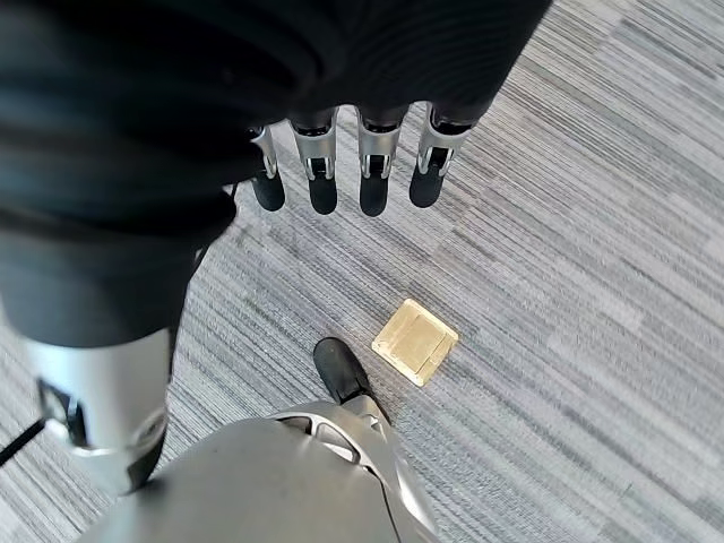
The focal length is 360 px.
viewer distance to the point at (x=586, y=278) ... 23.0 in
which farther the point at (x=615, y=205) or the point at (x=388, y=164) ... the point at (x=615, y=205)
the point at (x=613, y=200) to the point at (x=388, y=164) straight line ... 24.0 in
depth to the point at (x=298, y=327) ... 22.7 in
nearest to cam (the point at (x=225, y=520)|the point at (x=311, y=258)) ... the point at (x=225, y=520)
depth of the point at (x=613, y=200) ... 23.5 in
